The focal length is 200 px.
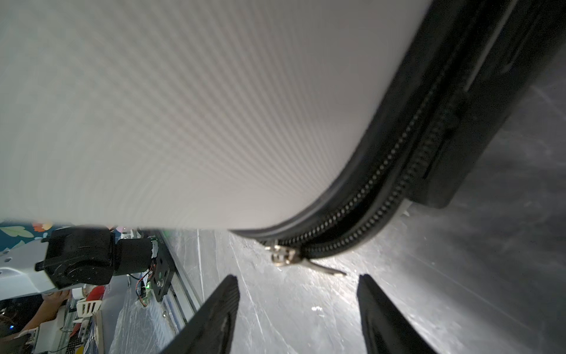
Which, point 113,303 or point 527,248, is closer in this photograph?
point 527,248

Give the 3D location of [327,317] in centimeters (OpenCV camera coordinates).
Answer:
(2.8, 12.1, 17.3)

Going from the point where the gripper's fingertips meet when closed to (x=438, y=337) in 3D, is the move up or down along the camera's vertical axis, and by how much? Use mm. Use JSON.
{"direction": "down", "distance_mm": 49}

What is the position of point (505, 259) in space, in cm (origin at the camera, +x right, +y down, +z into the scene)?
(12.1, 4.8, 11.3)

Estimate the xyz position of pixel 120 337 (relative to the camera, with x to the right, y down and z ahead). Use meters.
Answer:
(-0.429, 0.383, 0.484)

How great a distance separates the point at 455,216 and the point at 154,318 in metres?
0.515

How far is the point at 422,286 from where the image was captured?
0.135 meters

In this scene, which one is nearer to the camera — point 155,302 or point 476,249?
point 476,249

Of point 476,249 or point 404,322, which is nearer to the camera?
point 404,322

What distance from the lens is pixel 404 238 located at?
5.78 inches

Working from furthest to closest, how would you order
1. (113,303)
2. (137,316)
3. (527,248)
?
1. (113,303)
2. (137,316)
3. (527,248)

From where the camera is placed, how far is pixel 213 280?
0.289 metres

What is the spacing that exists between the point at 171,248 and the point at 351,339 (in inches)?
15.01

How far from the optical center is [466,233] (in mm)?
126

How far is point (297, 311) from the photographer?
193 mm

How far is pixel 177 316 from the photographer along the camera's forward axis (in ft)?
1.094

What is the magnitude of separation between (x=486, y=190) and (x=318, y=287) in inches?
5.73

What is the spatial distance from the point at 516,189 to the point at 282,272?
0.642 ft

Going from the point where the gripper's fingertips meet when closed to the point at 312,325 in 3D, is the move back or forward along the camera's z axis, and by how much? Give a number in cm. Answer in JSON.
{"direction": "forward", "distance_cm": 8.6}

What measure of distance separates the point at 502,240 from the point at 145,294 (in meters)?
0.555

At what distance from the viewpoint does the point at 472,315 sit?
0.118 m

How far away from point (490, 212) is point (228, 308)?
154mm

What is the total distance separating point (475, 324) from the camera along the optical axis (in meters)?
0.117

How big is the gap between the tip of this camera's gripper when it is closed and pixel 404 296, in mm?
97

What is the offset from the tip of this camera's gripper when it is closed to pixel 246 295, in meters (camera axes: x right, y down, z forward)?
(-0.058, 0.092, 0.146)

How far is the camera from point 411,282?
13.9 centimetres

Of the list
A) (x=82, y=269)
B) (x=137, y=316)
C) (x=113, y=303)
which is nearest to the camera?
(x=82, y=269)
